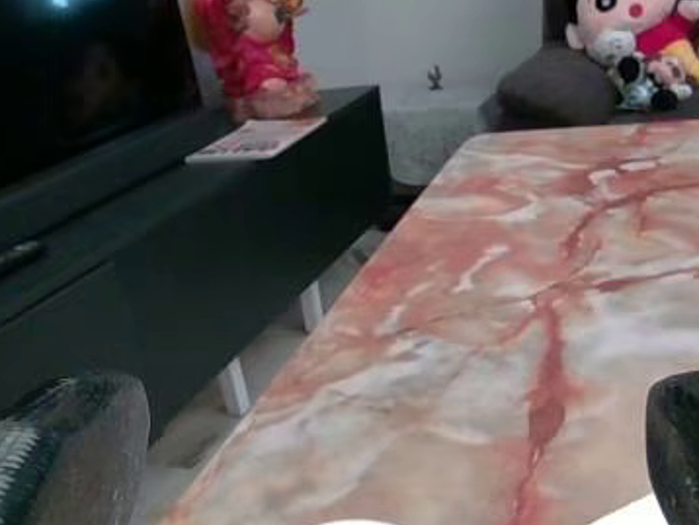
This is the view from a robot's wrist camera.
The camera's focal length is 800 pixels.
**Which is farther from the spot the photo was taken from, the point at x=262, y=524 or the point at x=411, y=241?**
point at x=411, y=241

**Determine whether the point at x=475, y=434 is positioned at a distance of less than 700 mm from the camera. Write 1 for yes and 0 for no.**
1

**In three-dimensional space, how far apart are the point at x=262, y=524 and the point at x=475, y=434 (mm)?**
103

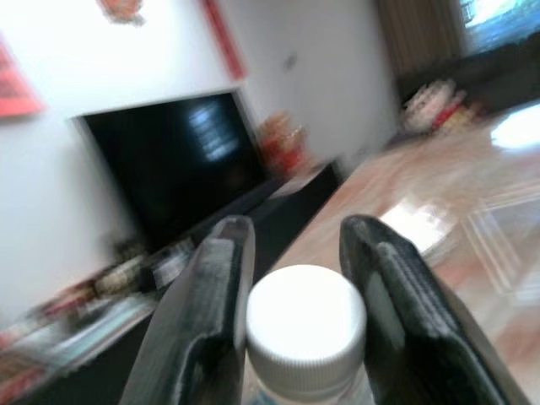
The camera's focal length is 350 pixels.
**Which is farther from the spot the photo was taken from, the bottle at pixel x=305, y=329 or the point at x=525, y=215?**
point at x=525, y=215

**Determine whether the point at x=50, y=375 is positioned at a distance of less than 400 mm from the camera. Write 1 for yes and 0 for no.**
0

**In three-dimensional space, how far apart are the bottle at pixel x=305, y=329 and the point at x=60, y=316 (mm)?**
1046

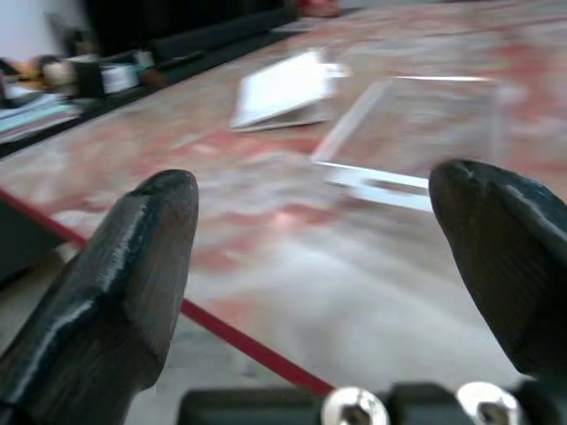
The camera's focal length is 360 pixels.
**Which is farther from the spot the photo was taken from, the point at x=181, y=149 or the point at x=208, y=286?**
point at x=181, y=149

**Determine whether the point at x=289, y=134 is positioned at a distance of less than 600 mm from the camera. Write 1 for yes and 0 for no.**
1

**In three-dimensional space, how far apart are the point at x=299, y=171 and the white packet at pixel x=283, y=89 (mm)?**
106

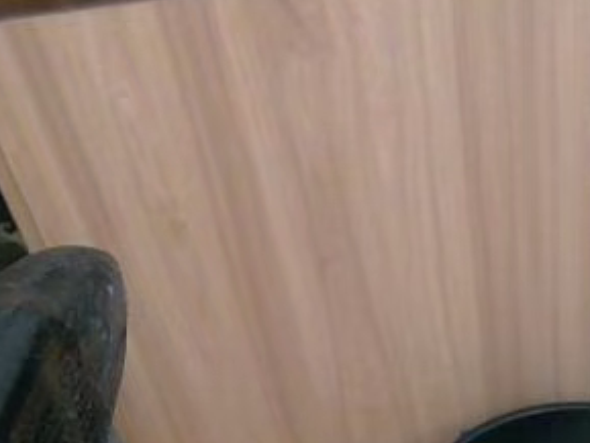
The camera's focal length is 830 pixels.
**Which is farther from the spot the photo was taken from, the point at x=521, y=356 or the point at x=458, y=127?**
point at x=521, y=356

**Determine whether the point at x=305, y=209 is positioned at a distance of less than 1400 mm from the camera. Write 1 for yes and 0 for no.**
1

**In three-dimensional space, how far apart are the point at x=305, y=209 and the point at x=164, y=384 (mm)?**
302

